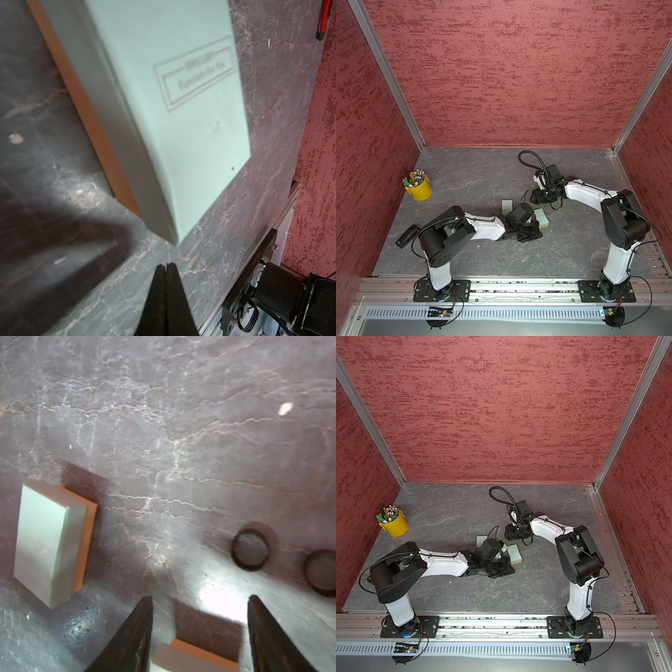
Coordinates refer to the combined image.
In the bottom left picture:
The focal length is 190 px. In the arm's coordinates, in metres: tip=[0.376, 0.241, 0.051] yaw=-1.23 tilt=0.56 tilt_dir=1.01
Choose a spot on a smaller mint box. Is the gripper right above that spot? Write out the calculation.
Smaller mint box: pixel (51, 539)
Spot straight below the gripper: (216, 578)
Offset right in the picture ~ -0.115 m
Offset up in the picture ~ 0.022 m
Picture right, in the arm's axes = (cos(yaw), sin(yaw)) = (cos(-1.23), sin(-1.23)) = (0.334, -0.942)
Picture up, in the arm's axes = (-sin(yaw), cos(yaw)) = (0.942, 0.334)
Move = offset right * picture right + offset up * picture up = -0.115 * (0.334, -0.942) + 0.022 * (0.942, 0.334) = (-0.018, 0.116) m
New position = tip + move = (0.376, 0.241) + (-0.018, 0.116) = (0.358, 0.357) m
Length of the move = sqrt((-0.018)**2 + 0.116**2) = 0.117 m
Lined up (within 0.02 m)? 0.117 >= 0.02, so no
